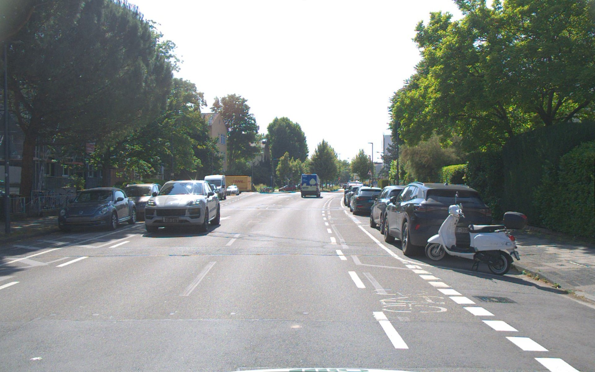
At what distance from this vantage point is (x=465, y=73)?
57.3 ft

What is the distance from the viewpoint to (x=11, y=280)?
818 centimetres

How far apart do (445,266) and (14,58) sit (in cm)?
1571

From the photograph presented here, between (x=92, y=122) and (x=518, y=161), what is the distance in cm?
1842

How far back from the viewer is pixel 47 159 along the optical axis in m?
33.7

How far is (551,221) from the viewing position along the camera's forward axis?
1458cm

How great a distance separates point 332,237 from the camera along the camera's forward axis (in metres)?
14.7

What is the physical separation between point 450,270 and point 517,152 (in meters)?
9.39

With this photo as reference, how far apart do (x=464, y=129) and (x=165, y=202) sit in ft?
41.4

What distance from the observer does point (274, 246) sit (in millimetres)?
12495

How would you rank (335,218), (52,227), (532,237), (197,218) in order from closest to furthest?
(532,237), (197,218), (52,227), (335,218)

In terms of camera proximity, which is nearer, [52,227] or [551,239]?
[551,239]

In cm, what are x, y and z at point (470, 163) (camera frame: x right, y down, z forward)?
(717, -79, 2128)

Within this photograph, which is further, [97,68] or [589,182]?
[97,68]

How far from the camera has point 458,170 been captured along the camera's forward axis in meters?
25.2

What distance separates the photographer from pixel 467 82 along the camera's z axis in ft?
56.2

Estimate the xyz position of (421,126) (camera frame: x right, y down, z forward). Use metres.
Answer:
(5.20, -2.34, 21.87)

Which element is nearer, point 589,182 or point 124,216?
point 589,182

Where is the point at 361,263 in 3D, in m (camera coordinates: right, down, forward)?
(1.16, 1.52, 9.92)

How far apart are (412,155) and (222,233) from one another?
1701cm

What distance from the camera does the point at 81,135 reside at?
24.1 m

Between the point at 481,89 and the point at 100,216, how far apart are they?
44.7 feet

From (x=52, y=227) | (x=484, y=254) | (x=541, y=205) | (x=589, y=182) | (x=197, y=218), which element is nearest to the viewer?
(x=484, y=254)
